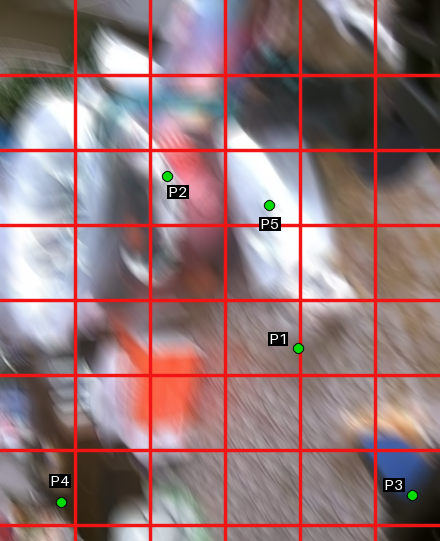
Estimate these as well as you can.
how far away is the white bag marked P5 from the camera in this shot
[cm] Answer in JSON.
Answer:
{"result_cm": 30.0}
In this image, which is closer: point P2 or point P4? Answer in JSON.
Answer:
{"result": "point P2"}
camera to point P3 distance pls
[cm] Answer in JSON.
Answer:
{"result_cm": 6.5}
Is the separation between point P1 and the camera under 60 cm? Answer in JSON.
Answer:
{"result": true}
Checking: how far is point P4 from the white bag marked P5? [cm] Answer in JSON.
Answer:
{"result_cm": 219.1}
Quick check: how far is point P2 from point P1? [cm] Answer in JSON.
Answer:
{"result_cm": 17.4}
